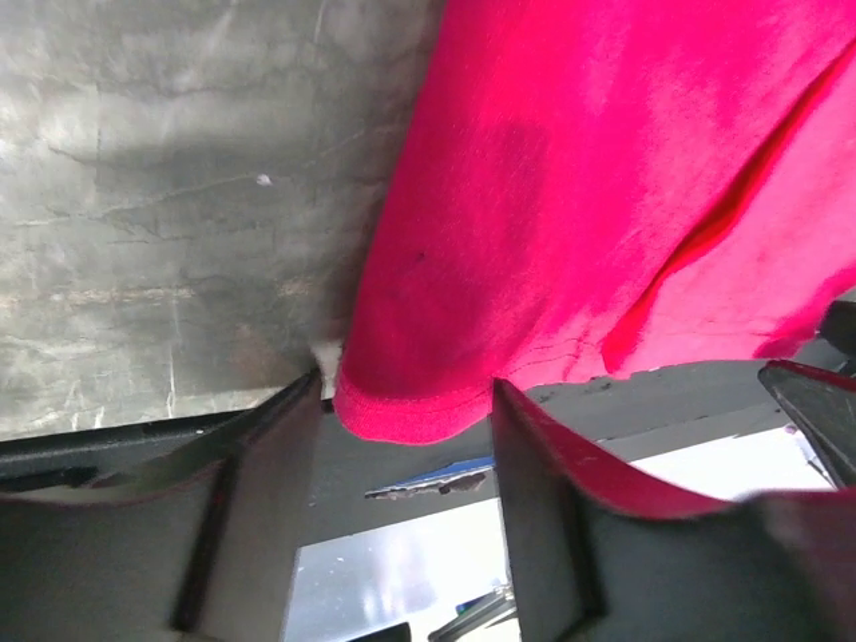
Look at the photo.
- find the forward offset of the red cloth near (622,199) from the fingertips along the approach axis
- 2.2 centimetres.
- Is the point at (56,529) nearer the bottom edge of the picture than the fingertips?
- Yes.
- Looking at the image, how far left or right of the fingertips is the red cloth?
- 5.3 centimetres right.
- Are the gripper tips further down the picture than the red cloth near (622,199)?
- Yes.
